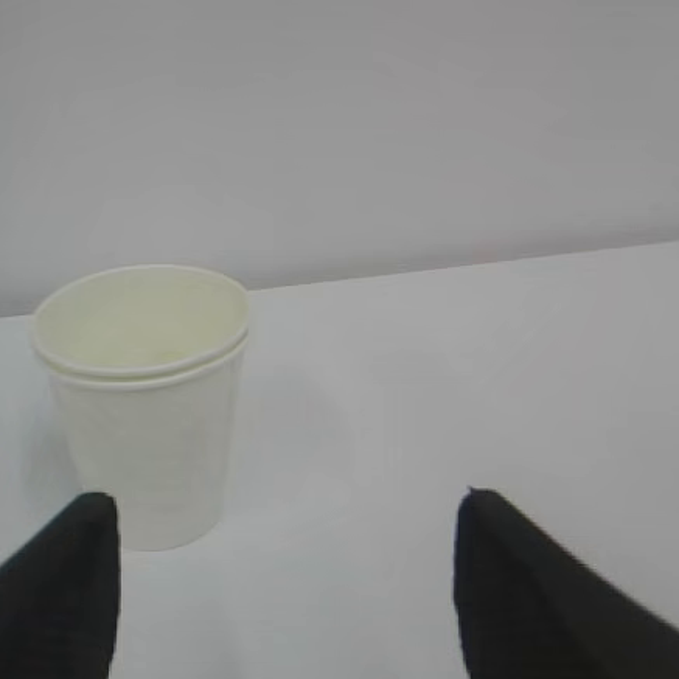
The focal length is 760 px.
Side to side, the width of the upright paper cup is about 6.0 cm.
From the lens, the upright paper cup is about 24.3 cm away.
